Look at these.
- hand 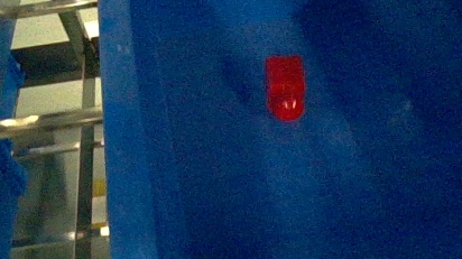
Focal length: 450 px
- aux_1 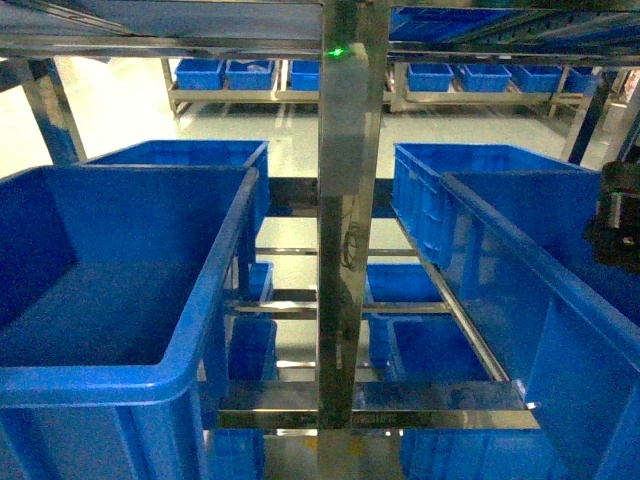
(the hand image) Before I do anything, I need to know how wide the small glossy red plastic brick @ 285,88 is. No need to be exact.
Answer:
About 35 mm across.
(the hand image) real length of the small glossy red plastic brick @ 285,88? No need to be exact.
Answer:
I'd put the small glossy red plastic brick @ 285,88 at 60 mm.
